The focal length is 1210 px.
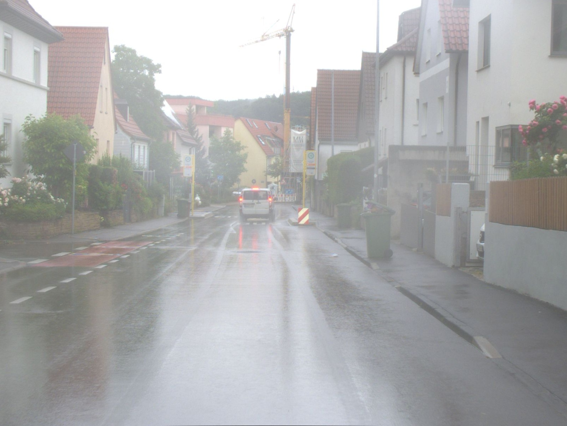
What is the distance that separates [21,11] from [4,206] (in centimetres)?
657

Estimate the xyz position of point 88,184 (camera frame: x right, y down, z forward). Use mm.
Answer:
(-6826, -1003, 42307)

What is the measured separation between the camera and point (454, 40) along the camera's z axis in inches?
1564

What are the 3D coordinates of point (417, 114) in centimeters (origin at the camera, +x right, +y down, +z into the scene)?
(636, -460, 5750)

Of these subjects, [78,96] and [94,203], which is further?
[78,96]

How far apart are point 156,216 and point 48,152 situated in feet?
69.7

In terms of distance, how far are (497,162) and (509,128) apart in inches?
108

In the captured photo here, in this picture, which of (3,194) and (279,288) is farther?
(279,288)

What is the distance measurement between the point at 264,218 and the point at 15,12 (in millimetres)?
30121

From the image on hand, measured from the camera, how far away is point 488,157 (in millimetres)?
33356

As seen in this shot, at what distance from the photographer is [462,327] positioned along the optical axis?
43.5 ft

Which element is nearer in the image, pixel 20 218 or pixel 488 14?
pixel 488 14

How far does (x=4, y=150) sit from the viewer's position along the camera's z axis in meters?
36.8

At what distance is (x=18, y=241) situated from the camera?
3510 cm

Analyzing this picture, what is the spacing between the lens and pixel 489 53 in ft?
109

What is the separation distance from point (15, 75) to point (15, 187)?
3.67 meters

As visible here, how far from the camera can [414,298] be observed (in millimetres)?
18059

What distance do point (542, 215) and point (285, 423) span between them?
9.13m

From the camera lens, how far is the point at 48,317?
136ft

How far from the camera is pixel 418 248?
31.6 m

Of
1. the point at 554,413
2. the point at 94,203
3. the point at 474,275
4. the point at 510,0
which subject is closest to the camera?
the point at 554,413

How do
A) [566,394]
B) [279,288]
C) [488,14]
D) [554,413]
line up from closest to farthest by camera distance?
[554,413] → [566,394] → [488,14] → [279,288]

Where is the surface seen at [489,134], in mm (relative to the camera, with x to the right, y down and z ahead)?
(5630, -2147, 33309)
